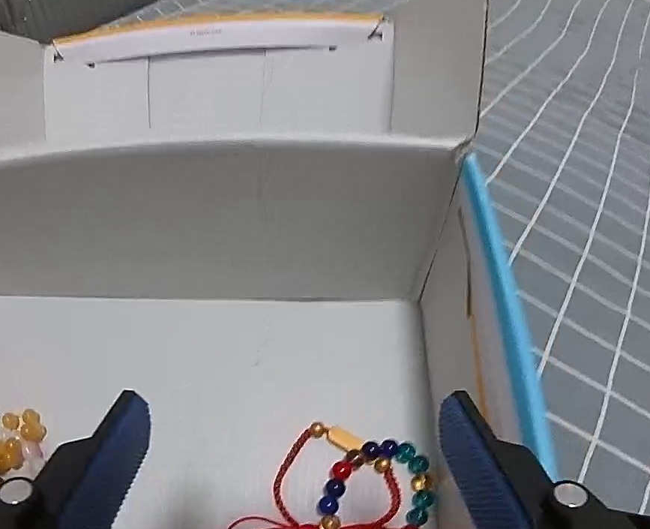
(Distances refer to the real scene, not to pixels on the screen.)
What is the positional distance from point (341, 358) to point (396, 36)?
0.950ft

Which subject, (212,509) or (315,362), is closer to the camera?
(212,509)

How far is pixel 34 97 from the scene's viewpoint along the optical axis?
364 millimetres

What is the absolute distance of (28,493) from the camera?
0.198 feet

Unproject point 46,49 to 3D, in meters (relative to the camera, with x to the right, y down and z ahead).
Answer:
(-0.279, -0.223, 0.369)

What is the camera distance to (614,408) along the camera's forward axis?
0.780 feet

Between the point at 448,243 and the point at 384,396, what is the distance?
0.091m

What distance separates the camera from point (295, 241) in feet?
0.782

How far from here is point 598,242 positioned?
0.334 meters

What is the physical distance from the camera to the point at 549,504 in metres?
0.066

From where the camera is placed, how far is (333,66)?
39.1cm

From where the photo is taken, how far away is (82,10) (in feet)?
2.081

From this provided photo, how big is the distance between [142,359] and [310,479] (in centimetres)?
12.0

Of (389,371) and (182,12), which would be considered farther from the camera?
(182,12)

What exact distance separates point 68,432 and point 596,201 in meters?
0.450

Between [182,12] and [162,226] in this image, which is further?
[182,12]

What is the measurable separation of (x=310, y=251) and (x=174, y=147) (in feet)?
0.302

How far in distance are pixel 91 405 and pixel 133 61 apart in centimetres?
31.5

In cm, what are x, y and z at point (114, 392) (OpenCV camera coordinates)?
(-12.1, 7.4, 24.0)

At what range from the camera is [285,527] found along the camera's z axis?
20.0cm

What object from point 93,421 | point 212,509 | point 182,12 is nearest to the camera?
point 212,509

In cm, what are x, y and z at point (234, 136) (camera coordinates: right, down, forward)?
(-3.8, -5.5, 19.0)

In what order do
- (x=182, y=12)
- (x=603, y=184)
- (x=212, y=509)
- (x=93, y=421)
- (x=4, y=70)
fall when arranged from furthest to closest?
(x=182, y=12), (x=603, y=184), (x=4, y=70), (x=93, y=421), (x=212, y=509)
